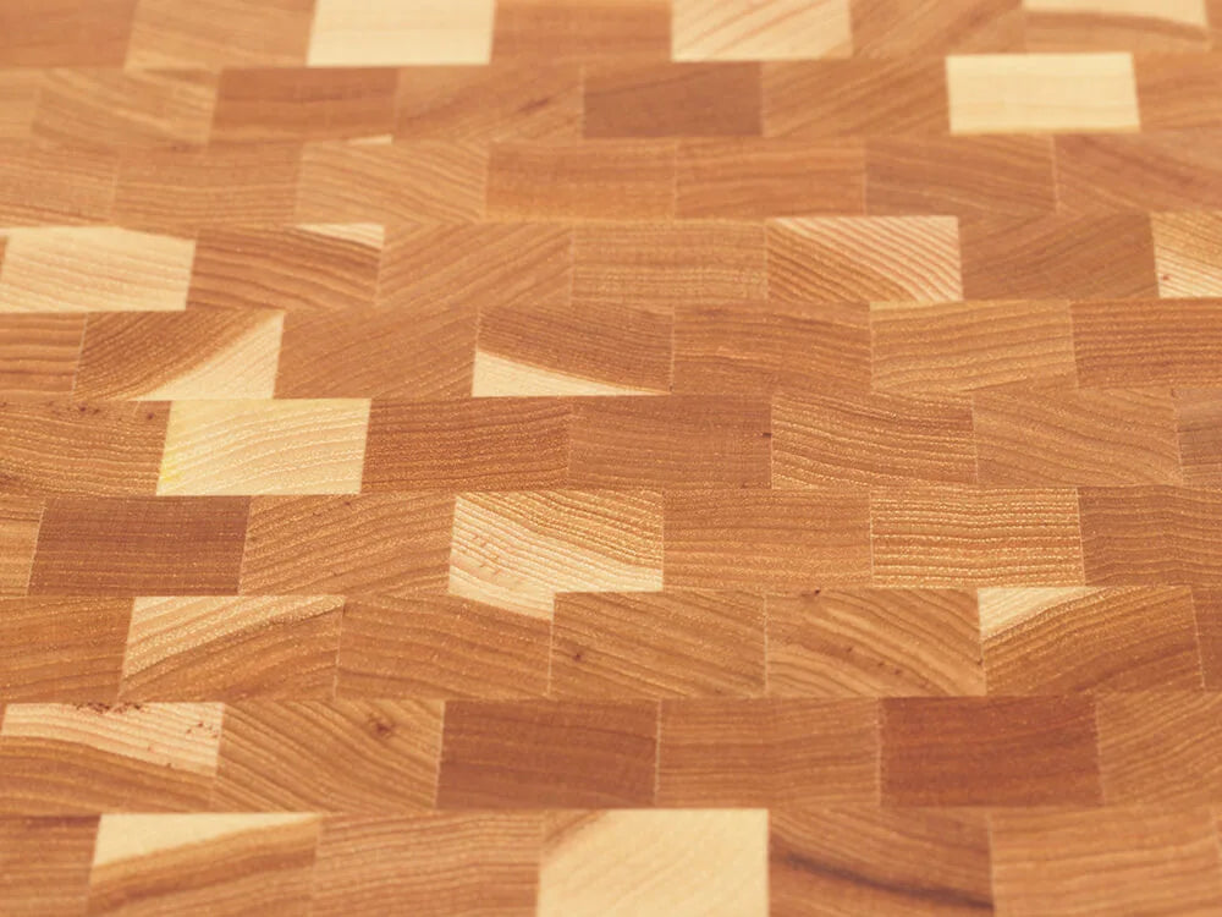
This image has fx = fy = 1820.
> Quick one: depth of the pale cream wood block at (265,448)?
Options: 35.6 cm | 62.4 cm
35.6 cm
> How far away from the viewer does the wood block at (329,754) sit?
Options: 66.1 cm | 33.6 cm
33.6 cm
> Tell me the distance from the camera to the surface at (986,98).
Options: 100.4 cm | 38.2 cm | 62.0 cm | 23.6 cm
38.2 cm
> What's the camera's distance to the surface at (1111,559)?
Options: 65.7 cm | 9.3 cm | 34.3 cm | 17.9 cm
34.3 cm
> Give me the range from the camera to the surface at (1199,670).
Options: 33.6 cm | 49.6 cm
33.6 cm
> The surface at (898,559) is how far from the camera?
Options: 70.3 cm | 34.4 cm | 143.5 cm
34.4 cm
